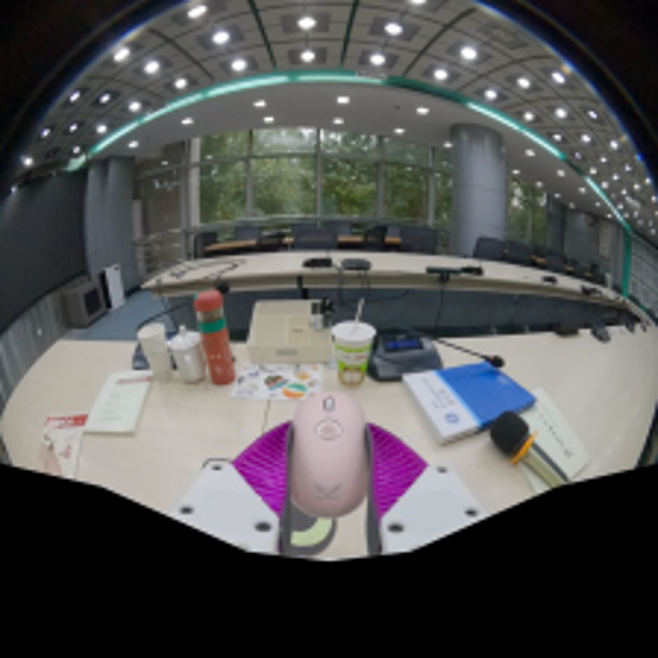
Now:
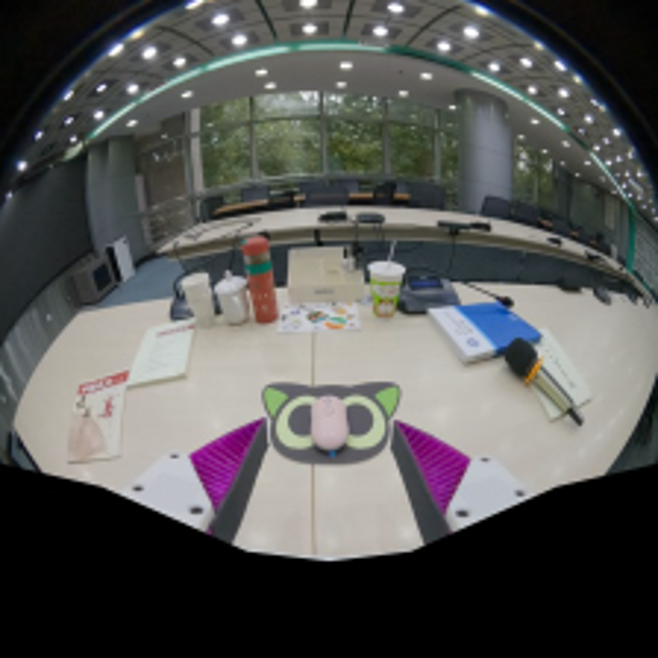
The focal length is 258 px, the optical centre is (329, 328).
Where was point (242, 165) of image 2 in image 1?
[240, 202]
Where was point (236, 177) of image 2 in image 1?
[233, 214]
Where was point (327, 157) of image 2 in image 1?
[322, 197]
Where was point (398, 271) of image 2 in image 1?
[365, 335]
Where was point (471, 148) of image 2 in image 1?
[465, 187]
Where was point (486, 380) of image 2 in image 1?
[465, 462]
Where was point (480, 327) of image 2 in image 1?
[462, 397]
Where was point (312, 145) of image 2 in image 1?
[310, 185]
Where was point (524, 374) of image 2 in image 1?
[512, 452]
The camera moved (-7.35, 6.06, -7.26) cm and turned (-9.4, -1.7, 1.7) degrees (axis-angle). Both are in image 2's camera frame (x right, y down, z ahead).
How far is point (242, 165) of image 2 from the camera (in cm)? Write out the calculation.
In image 1: (240, 202)
Lens distortion: too large to triangulate
Depth ≈ 412.4 cm
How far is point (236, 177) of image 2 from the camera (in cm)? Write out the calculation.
In image 1: (233, 214)
Lens distortion: too large to triangulate
Depth ≈ 424.1 cm
